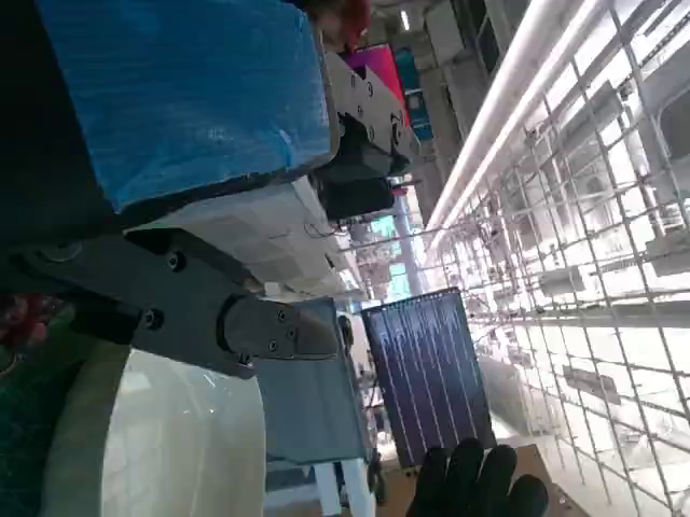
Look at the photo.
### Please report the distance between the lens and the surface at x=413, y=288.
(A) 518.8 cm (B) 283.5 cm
(A) 518.8 cm

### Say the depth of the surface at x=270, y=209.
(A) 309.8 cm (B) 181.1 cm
(B) 181.1 cm

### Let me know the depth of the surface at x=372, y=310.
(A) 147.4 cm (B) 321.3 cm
(A) 147.4 cm

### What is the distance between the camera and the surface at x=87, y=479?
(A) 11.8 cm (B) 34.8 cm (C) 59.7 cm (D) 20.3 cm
(D) 20.3 cm

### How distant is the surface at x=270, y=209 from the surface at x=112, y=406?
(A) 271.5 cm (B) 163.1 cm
(B) 163.1 cm

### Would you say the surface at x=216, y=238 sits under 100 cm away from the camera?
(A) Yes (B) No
(B) No

